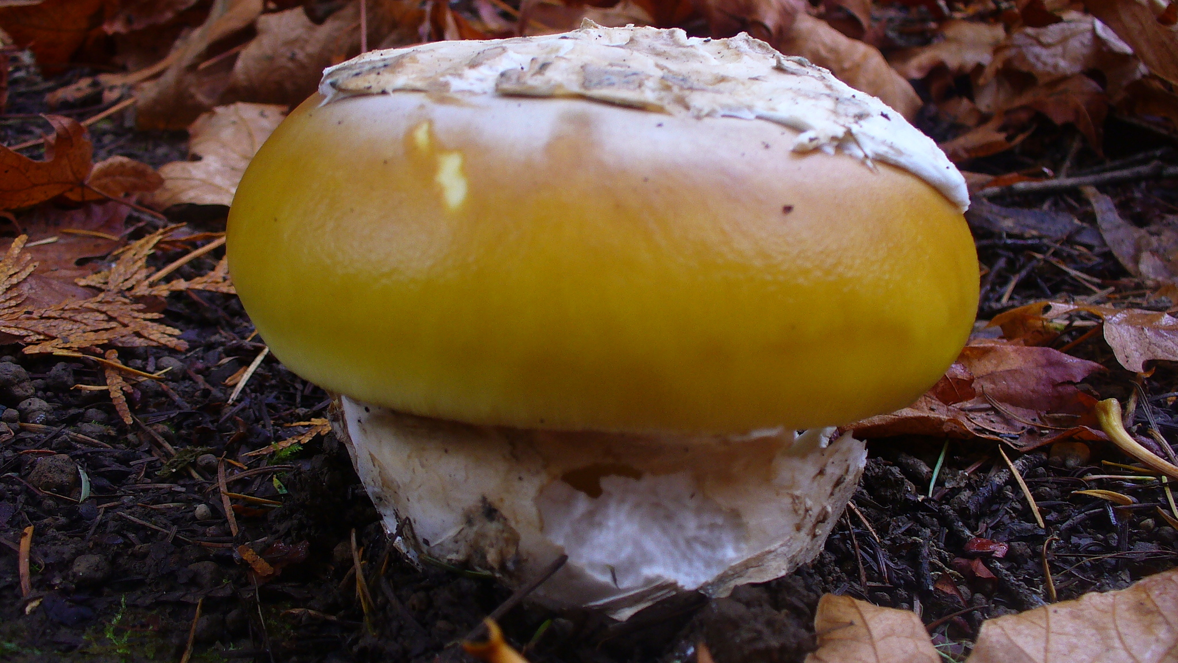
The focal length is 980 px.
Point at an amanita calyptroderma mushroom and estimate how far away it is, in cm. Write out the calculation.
Pixel: (605, 296)
Edge pixels: (229, 255), (965, 332)
Span in pixels = sqrt((965 - 229)^2 + (332 - 255)^2) = 740 px
Real span ≈ 9.7 cm
Depth = focal length * real span / span in pixels = 980 * 9.7 / 740 = 12.8 cm
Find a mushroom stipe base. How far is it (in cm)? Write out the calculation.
Pixel: (601, 505)
Edge pixels: (365, 486), (837, 519)
Span in pixels = sqrt((837 - 365)^2 + (519 - 486)^2) = 473 px
Real span ≈ 7.0 cm
Depth = focal length * real span / span in pixels = 980 * 7.0 / 473 = 14.5 cm
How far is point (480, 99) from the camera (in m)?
0.13
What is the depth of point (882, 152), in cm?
13.4
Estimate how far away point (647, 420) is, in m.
0.12
